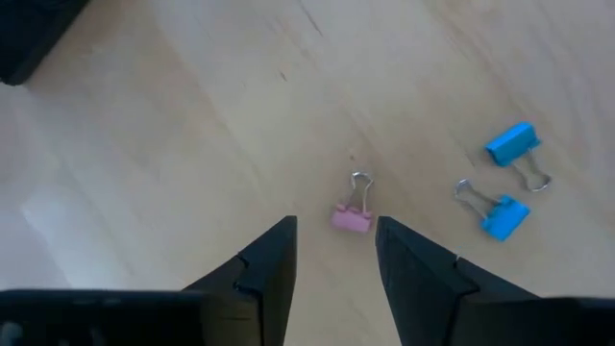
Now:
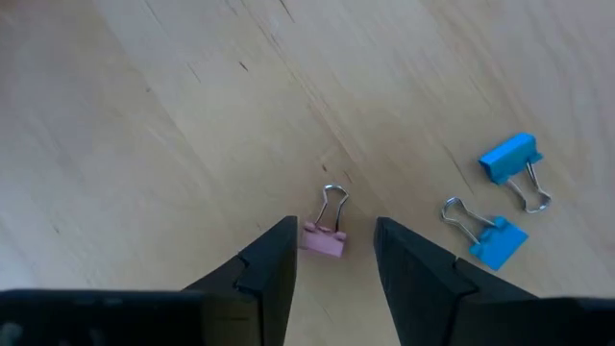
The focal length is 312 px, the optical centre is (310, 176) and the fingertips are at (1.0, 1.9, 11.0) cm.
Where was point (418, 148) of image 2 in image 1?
[432, 138]
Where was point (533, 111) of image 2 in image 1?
[533, 104]
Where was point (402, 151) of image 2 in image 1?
[418, 141]
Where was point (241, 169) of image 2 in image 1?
[283, 162]
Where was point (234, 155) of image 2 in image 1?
[277, 150]
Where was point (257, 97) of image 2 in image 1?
[294, 101]
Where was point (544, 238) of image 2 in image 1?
[547, 213]
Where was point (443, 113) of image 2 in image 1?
[452, 108]
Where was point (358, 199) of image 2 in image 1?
[382, 183]
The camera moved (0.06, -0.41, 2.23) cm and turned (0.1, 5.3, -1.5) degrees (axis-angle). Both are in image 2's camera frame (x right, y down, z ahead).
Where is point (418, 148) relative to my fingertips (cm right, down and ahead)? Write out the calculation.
Match in image 1: (432, 138)
Lens distortion: small
With the camera's turn undone = (432, 138) rotated by (-0.1, -5.3, 1.5) degrees = (401, 142)
Disparity in x = 401 − 418 = -17 px
Pixels from centre = 401 − 310 = 91 px
Depth = (focal length × move right − pixels from centre × move ahead) ÷ disparity = (312 × 0.06 − 91 × 2.23) ÷ (-17) = (18.72 − 202.93) ÷ (-17) = -184.21 ÷ (-17) = 10.8 cm
Right of the camera = (x − centre x) × depth ÷ focal length = (418 − 310) × 10.8 ÷ 312 = 3.7 cm
Down from the camera = (y − centre y) × depth ÷ focal length = (148 − 176) × 10.8 ÷ 312 = -1.0 cm
From the fingertips = (right, down, depth) − fingertips = (3.7, -1.0, 10.8) − (1.0, 1.9, 11.0) = (2.7, -2.9, -0.2) cm
Between the fingers? no
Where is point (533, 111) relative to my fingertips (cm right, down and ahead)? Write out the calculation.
Match in image 1: (533, 104)
Lens distortion: small
With the camera's turn undone = (533, 104) rotated by (-0.1, -5.3, 1.5) degrees = (494, 114)
Disparity in x = 494 − 533 = -39 px
Pixels from centre = 494 − 310 = 184 px
Depth = (focal length × move right − pixels from centre × move ahead) ÷ disparity = (312 × 0.06 − 184 × 2.23) ÷ (-39) = (18.72 − 410.32) ÷ (-39) = -391.6 ÷ (-39) = 10.0 cm
Right of the camera ≈ 7.3 cm
Down from the camera ≈ -2.1 cm
From the fingertips = (right, down, depth) − fingertips = (7.3, -2.1, 10.0) − (1.0, 1.9, 11.0) = (6.3, -4.0, -1.0) cm
Between the fingers? no
